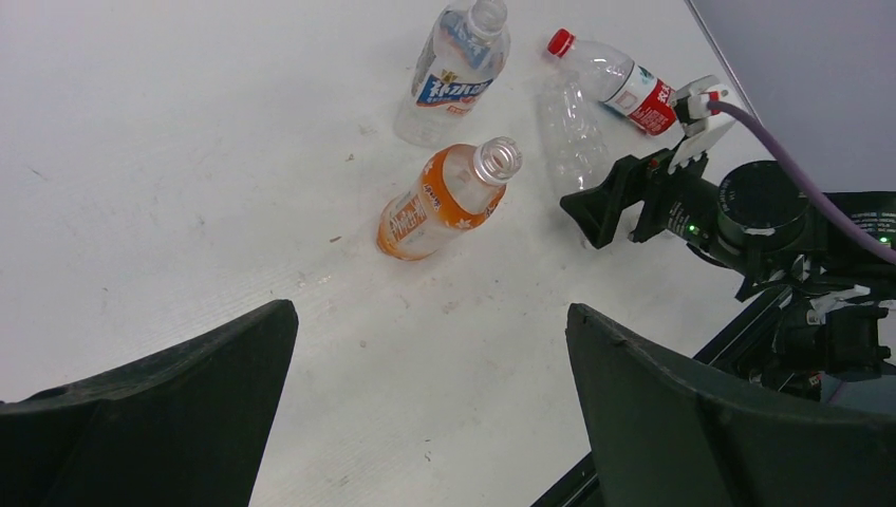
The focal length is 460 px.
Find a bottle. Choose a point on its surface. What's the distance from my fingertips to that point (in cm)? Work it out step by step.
Where the fingertips would meet: at (429, 311), depth ≈ 14.9 cm
Bottle: at (452, 198), depth ≈ 32.4 cm
Forward = object depth - fingertip depth = 32.4 - 14.9 = 17.5 cm
Right of the fingertips ≈ 1.0 cm
Down from the fingertips ≈ -6.0 cm
Distance = √(forward² + right² + down²) = √(17.5² + 1.0² + (-6.0)²) = 18.5 cm
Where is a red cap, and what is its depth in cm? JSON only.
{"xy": [561, 42], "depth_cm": 58.6}
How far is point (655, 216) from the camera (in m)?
0.44
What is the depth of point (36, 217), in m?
0.38
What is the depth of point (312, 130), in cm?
48.5
